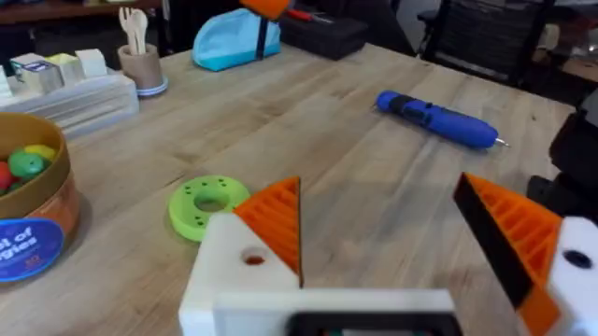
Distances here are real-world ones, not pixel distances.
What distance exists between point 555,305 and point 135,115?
1.787 feet

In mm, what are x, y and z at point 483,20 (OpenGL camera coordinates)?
(831, 672, -1508)

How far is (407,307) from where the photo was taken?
8.3 centimetres

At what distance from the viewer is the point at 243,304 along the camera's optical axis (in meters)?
0.090

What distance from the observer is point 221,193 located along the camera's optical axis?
38.6 cm

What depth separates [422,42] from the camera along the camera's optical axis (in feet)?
5.894

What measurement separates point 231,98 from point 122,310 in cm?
39.9

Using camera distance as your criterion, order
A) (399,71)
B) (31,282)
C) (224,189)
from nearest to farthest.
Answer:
(31,282) < (224,189) < (399,71)

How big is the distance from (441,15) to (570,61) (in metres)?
0.613

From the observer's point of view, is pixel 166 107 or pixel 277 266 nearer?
pixel 277 266

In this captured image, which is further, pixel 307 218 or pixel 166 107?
pixel 166 107

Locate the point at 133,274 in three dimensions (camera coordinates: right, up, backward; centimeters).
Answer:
(-14.9, -9.4, -31.0)

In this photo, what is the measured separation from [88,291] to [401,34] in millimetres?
1972

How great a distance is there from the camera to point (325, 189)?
17.11 inches

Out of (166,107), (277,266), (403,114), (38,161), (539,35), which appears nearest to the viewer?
(277,266)

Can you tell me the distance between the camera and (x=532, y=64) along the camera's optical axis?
1567 mm

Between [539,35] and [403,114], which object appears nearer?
[403,114]

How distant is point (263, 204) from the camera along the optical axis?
14.0cm

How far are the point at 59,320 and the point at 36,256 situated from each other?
0.056 meters

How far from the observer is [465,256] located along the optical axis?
0.375 metres

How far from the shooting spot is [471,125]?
54.1cm

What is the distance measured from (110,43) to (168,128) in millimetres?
2842

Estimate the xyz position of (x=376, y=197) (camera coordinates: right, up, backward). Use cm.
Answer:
(10.2, -3.3, -43.5)
